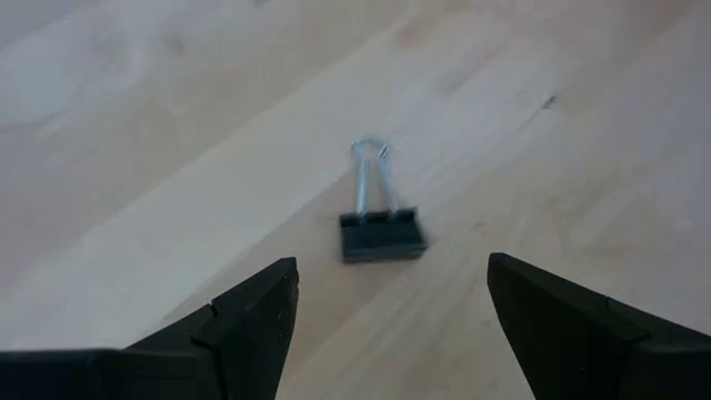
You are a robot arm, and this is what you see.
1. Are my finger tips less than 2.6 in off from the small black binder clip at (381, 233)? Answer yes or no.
yes
